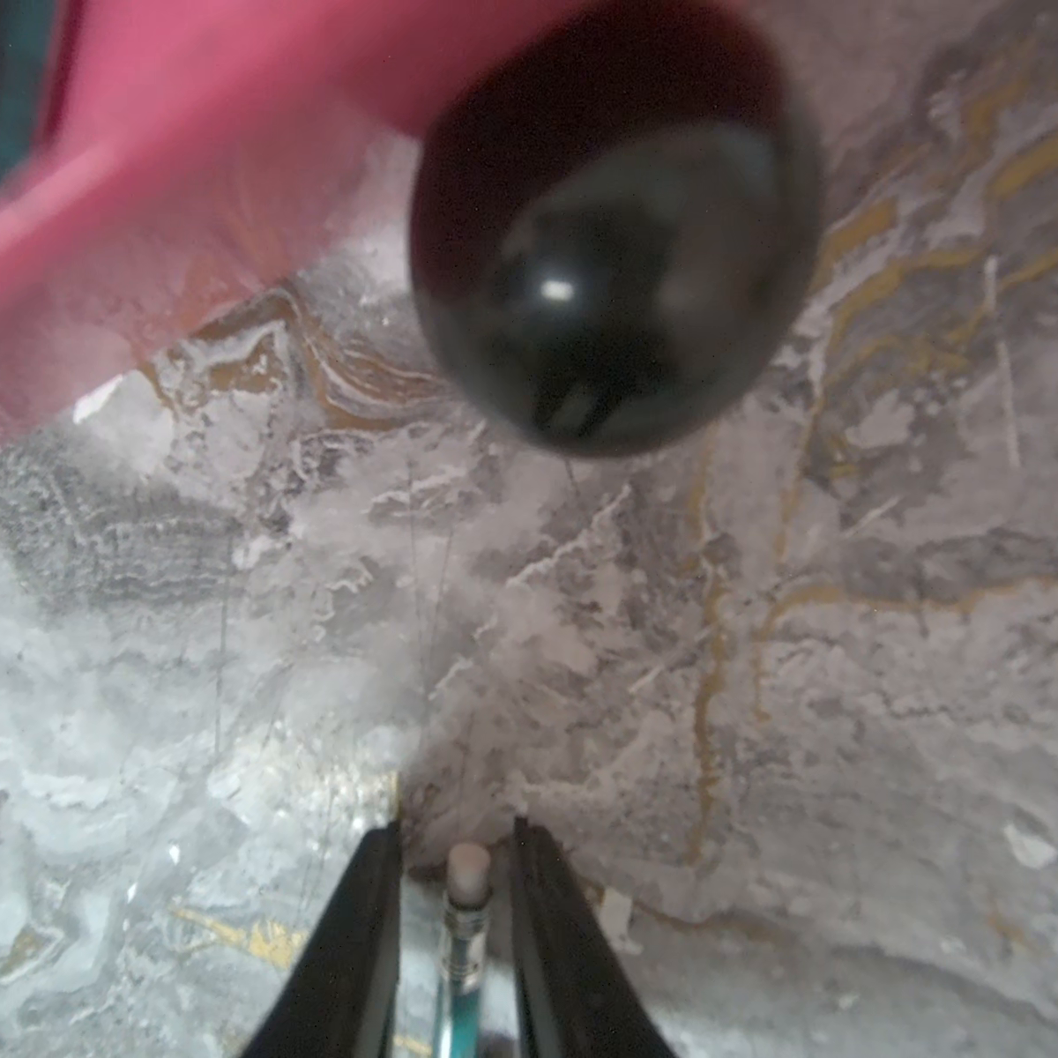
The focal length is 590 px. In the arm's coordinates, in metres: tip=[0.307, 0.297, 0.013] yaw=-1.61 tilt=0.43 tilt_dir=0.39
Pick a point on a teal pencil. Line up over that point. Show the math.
Teal pencil: at (465, 924)
Going straight down, the gripper lands at: (468, 844)
Gap right in the picture ≈ 0.000 m
Gap up in the picture ≈ -0.013 m
Picture right, in the arm's axes = (cos(yaw), sin(yaw)) = (cos(-1.61), sin(-1.61)) = (-0.039, -0.999)
Picture up, in the arm's axes = (-sin(yaw), cos(yaw)) = (0.999, -0.039)
Move = gap right · picture right + gap up · picture up = 0.000 · (-0.039, -0.999) + (-0.013) · (0.999, -0.039) = (-0.013, 0.001) m
Goal = tip + move = (0.307, 0.297) + (-0.013, 0.001) = (0.294, 0.298) m
Distance to move = √((-0.013)² + 0.001²) = 0.013 m
Lined up to begin with (within 0.02 m)? 0.013 < 0.02, so yes
